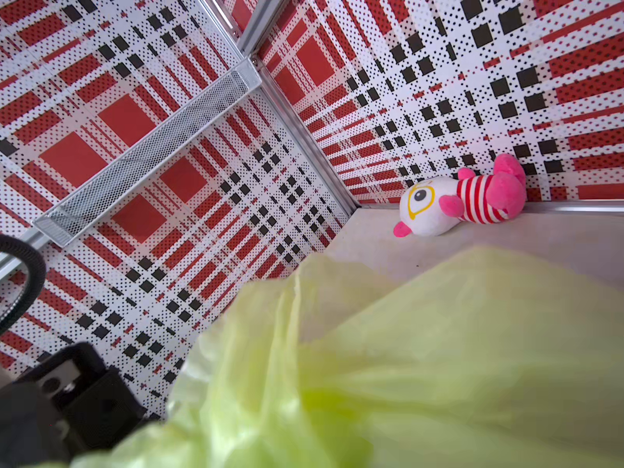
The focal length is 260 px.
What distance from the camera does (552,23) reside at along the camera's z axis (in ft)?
0.90

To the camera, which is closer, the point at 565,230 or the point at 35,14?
the point at 565,230

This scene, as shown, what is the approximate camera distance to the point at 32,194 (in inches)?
18.36

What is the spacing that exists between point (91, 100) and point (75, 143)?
0.08 meters

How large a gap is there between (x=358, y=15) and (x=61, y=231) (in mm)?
587

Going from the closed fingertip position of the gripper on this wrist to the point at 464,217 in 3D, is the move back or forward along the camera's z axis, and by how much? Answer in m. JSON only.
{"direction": "forward", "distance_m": 0.316}

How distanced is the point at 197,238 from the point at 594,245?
0.67 metres

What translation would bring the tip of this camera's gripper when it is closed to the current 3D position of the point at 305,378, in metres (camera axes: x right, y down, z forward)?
(-0.005, 0.017, 0.035)

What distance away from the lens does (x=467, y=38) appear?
329 mm

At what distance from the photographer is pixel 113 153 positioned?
518 millimetres

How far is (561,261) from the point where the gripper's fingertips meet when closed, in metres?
0.38

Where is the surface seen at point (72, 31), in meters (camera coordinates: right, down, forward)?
(-0.436, -0.344, 0.474)

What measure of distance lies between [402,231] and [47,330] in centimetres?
67.7

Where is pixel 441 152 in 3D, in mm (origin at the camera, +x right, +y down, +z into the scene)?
(238, -139, 478)

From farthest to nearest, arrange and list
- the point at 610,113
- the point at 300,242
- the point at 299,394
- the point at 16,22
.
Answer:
the point at 300,242
the point at 16,22
the point at 610,113
the point at 299,394

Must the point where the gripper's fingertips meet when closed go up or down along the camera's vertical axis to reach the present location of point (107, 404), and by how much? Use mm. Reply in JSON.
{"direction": "down", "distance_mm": 32}

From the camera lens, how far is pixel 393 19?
1.197 ft

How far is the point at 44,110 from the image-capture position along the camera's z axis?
1.526ft

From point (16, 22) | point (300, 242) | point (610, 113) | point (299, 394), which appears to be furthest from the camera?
point (300, 242)

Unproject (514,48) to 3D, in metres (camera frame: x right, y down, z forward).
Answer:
(0.242, -0.206, 0.308)

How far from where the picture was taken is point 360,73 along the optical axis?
46.3 cm

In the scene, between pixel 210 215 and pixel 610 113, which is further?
pixel 210 215

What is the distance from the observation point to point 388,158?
0.58 m

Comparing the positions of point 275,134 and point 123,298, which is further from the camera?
point 275,134

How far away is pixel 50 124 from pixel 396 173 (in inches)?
26.64

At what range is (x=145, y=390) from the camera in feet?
1.91

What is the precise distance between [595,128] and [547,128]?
0.150ft
